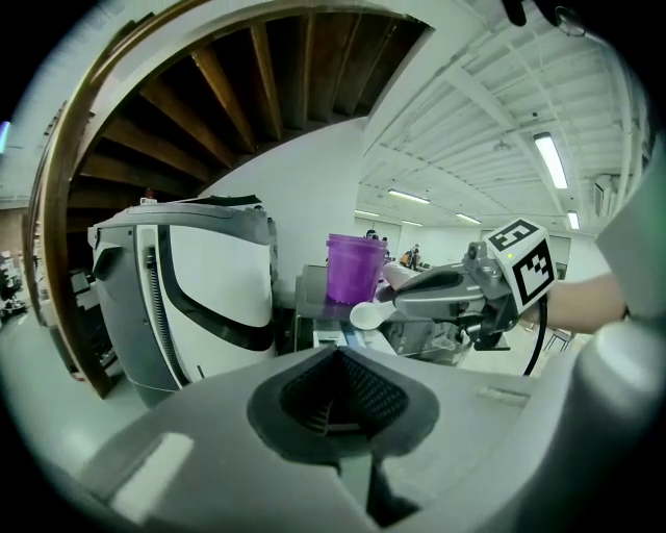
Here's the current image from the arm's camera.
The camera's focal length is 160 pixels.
> I want to know how far the spot at pixel column 359, row 208 is from the bucket at column 356, row 270. Report lengths in meters.
4.438 m
> What's the z-distance of the spot at pixel column 287, row 160 from the camera? Report lengths in meters.
1.357 m
> What's the z-distance of the spot at pixel column 386, row 178 from the camera? Report lengths in meters.
3.060 m
> how far is it the spot at pixel column 287, row 160 to the spot at pixel column 278, row 191
Report lengths in meters.
0.326 m
